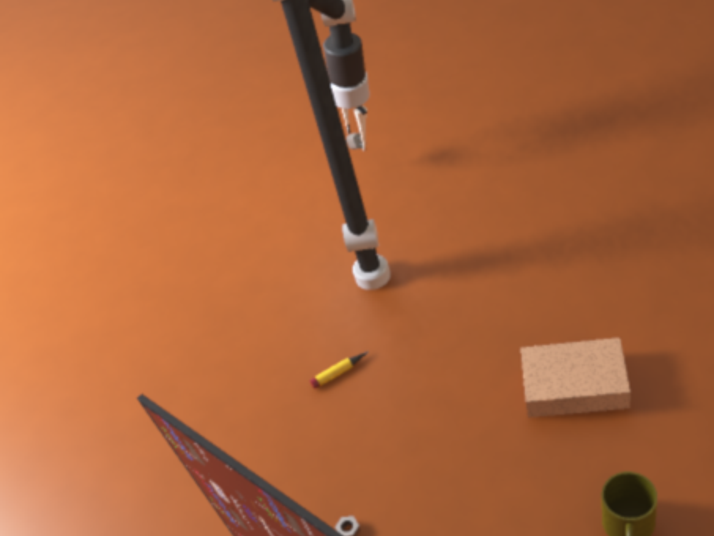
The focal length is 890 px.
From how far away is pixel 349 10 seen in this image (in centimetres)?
160.7

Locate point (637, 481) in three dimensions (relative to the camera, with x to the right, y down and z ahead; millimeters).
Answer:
(406, 308, 1249)

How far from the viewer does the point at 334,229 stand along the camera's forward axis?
1.848 metres

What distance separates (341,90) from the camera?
172.4cm

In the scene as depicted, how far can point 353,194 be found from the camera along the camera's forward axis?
1.566m

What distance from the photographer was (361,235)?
5.323 feet

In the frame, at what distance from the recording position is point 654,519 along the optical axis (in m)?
1.227

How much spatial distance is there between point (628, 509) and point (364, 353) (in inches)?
21.09

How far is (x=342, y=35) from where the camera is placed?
5.417 feet

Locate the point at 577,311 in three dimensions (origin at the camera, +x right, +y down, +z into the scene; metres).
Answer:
(0.393, 0.077, 1.562)

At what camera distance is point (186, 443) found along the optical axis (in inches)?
39.79

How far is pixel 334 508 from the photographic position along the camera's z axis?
1396 mm

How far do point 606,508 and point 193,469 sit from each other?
569 millimetres

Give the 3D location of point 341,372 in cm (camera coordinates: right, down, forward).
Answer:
(-2.7, 18.6, 157.3)
